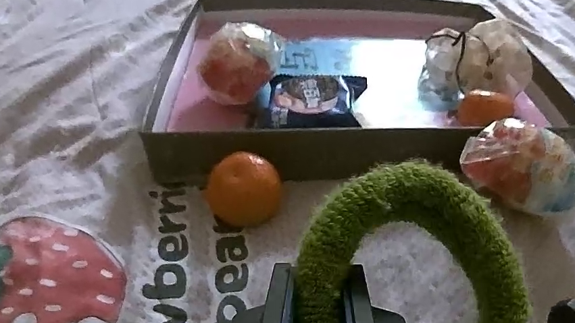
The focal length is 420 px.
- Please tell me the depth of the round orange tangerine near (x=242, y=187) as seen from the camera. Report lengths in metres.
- 0.210 metres
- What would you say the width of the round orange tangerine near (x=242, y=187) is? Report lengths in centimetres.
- 4.0 centimetres
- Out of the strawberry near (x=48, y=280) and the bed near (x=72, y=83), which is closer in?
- The strawberry
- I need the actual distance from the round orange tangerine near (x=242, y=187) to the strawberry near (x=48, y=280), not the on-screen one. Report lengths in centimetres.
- 11.6 centimetres
